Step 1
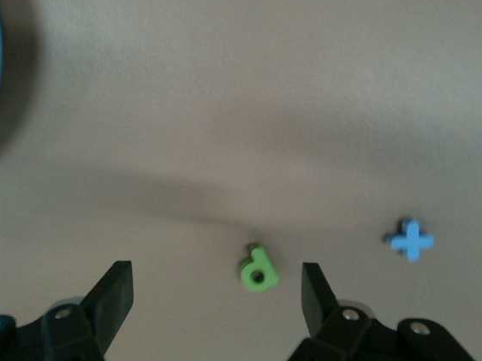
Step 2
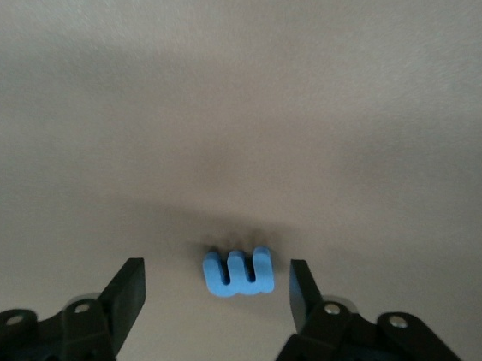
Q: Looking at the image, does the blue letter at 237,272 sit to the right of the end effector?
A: Yes.
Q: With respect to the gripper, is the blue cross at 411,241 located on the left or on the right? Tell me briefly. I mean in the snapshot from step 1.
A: It's right for the blue cross at 411,241.
